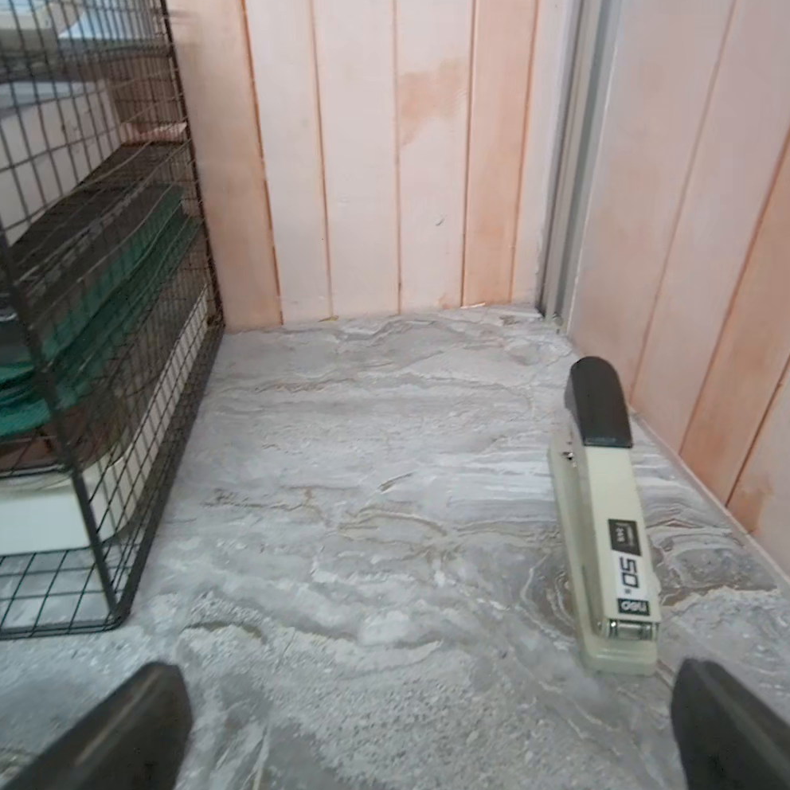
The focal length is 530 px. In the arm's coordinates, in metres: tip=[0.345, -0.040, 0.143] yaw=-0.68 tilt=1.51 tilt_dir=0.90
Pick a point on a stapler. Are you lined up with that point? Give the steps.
Stapler: pixel (607, 517)
Going straight down, the gripper lands: below the picture
Offset right in the picture ~ 0.078 m
Offset up in the picture ~ 0.133 m
Picture right, in the arm's axes = (cos(yaw), sin(yaw)) = (cos(-0.68), sin(-0.68)) = (0.778, -0.629)
Picture up, in the arm's axes = (-sin(yaw), cos(yaw)) = (0.629, 0.778)
Move = offset right * picture right + offset up * picture up = 0.078 * (0.778, -0.629) + 0.133 * (0.629, 0.778) = (0.144, 0.054) m
Target = tip + move = (0.345, -0.040) + (0.144, 0.054) = (0.489, 0.014) m
Length of the move = sqrt(0.144**2 + 0.054**2) = 0.154 m
Lined up (within 0.02 m)? 0.154 >= 0.02, so no
